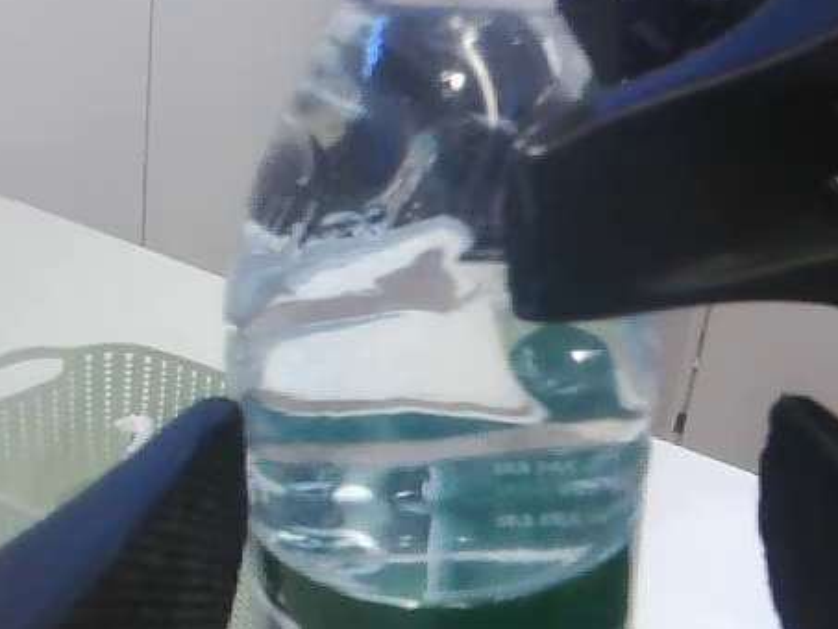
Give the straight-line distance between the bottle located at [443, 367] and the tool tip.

around 1.6 cm

